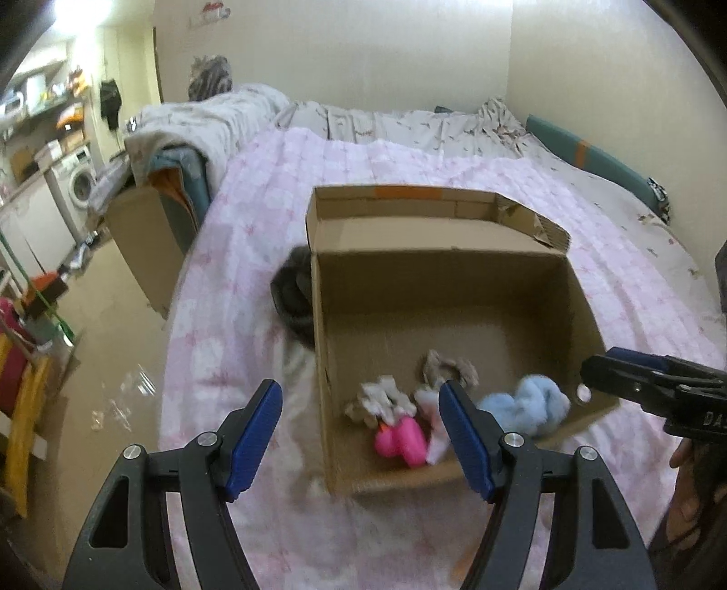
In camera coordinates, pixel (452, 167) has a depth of 69.7 cm.
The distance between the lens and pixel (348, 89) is 120.6 cm.
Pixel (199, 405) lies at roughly 25.3 cm from the camera.
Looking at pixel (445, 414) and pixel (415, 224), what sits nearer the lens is pixel (445, 414).
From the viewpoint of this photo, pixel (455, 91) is 122.8 cm away.
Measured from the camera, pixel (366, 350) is 29.3 cm away.
